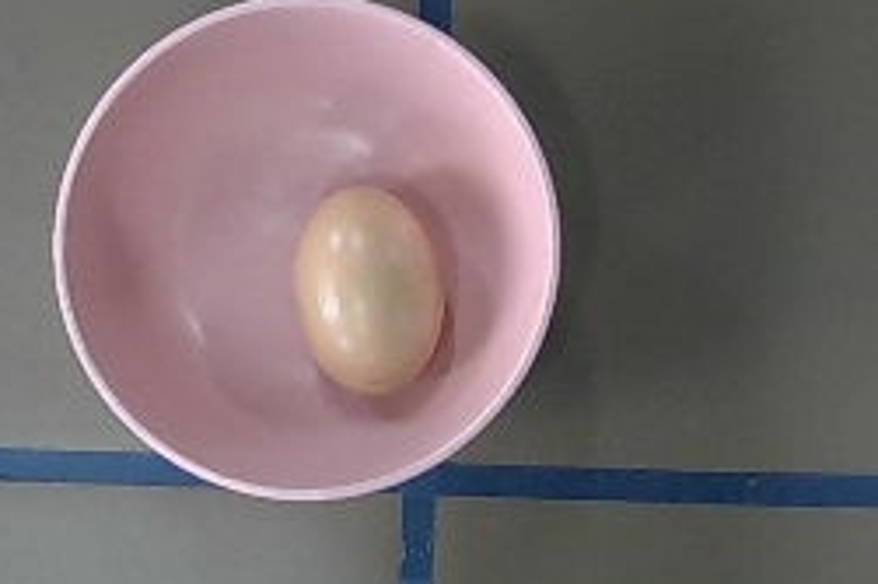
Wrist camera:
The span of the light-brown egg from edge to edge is 4.1 centimeters.
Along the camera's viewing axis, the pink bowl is 46.5 centimeters out.
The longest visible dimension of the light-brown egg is 5.8 centimeters.
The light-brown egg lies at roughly 44.9 centimeters from the camera.
